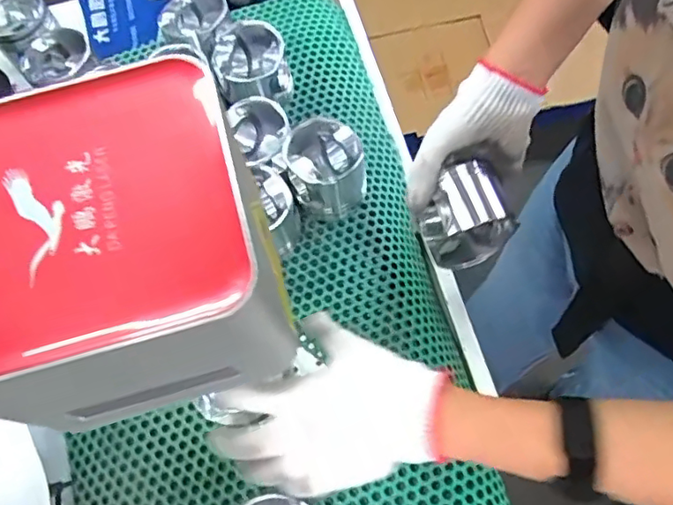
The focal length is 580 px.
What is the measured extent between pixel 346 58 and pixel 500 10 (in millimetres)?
1419

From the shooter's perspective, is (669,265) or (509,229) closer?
(669,265)

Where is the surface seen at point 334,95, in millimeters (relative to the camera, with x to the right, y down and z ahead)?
(-1, -183, 694)

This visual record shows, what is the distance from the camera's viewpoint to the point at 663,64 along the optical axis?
0.275 m

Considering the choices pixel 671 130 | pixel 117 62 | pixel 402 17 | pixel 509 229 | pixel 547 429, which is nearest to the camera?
pixel 671 130

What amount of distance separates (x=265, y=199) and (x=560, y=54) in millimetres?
294

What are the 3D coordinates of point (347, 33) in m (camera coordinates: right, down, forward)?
(0.014, -0.276, 0.748)

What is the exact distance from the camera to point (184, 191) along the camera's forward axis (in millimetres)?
201

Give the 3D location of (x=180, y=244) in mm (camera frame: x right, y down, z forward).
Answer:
(-51, -2, 190)

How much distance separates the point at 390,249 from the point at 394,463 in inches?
10.17

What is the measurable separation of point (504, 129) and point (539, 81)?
0.150 feet

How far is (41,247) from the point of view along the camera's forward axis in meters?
0.190

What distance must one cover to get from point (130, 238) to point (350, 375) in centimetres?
26.5

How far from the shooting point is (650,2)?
0.279 metres

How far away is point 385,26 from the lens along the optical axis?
6.112ft

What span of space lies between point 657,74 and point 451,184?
0.727 feet

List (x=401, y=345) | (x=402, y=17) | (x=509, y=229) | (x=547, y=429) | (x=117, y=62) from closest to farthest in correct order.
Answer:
(x=547, y=429), (x=509, y=229), (x=401, y=345), (x=117, y=62), (x=402, y=17)

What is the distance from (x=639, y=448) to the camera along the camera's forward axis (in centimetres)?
33.0

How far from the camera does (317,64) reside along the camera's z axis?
71.1cm

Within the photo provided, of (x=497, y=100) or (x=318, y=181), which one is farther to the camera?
(x=318, y=181)

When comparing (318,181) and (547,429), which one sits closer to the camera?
(547,429)

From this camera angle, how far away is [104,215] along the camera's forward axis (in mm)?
193

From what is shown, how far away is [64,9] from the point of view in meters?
0.810
